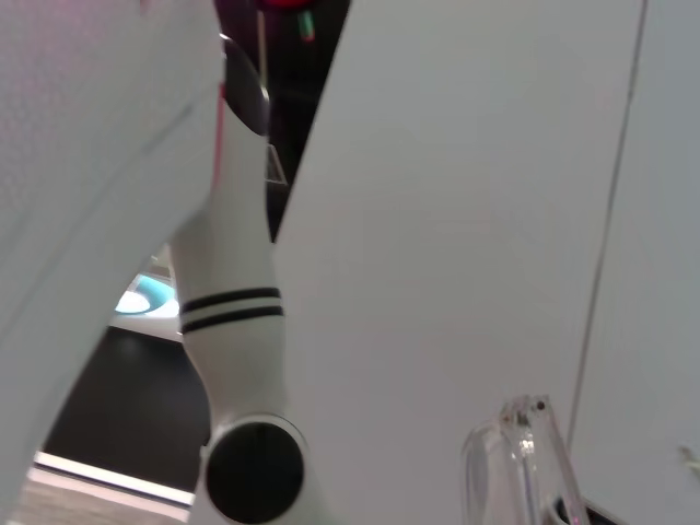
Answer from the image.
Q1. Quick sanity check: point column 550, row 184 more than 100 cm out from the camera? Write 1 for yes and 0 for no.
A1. 0

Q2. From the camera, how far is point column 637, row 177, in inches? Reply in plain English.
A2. The distance between the lens and point column 637, row 177 is 28.7 in.

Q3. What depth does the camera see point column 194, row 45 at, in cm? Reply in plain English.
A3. From where the picture was taken, point column 194, row 45 is about 29.7 cm away.

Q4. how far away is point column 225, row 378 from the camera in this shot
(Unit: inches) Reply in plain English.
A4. The camera is separated from point column 225, row 378 by 15.5 in.

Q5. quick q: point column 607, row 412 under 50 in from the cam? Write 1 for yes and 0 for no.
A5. 1

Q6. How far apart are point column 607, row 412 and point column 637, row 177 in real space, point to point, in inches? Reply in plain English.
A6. The Euclidean distance from point column 607, row 412 to point column 637, row 177 measures 10.3 in.

